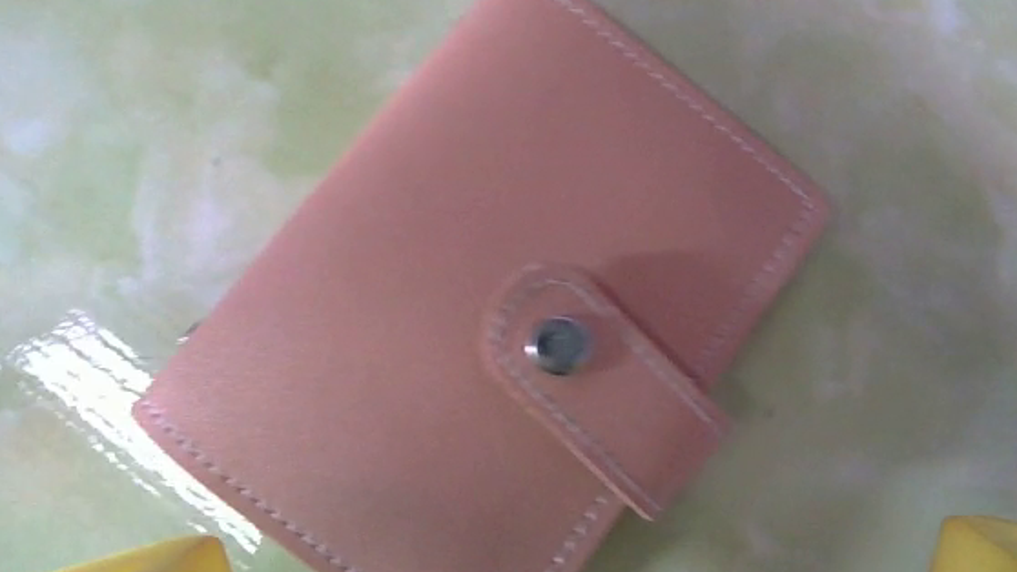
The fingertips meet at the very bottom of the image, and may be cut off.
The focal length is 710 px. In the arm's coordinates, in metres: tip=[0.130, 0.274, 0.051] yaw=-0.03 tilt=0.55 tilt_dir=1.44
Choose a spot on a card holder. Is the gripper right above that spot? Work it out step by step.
Card holder: pixel (462, 365)
Where the gripper would land: (569, 518)
Offset right in the image ≈ -0.018 m
Offset up in the image ≈ 0.026 m
Image right, in the arm's axes = (cos(yaw), sin(yaw)) = (cos(-0.03), sin(-0.03)) = (1.000, -0.030)
Image up, in the arm's axes = (-sin(yaw), cos(yaw)) = (0.030, 1.000)
Move = offset right * image right + offset up * image up = -0.018 * (1.000, -0.030) + 0.026 * (0.030, 1.000) = (-0.017, 0.027) m
Target = tip + move = (0.130, 0.274) + (-0.017, 0.027) = (0.113, 0.301) m
Distance to move = sqrt((-0.017)^2 + 0.027^2) = 0.032 m
Lined up (within 0.02 m)? 0.032 >= 0.02, so no
